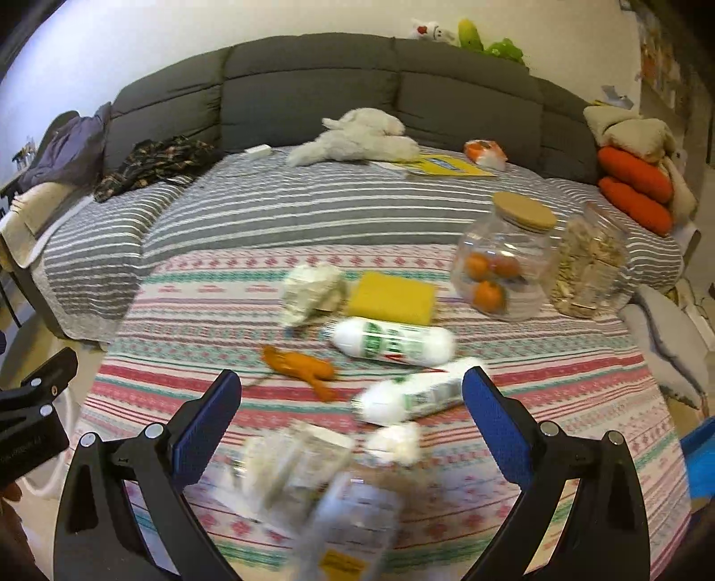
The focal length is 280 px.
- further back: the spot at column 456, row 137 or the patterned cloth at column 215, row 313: The spot at column 456, row 137
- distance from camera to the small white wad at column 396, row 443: 18 cm
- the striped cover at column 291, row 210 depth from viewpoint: 40 cm
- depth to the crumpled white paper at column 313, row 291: 28 cm
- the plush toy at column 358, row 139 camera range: 51 cm
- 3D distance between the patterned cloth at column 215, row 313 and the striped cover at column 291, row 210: 20 cm
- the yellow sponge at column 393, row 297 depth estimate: 28 cm
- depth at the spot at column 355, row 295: 28 cm
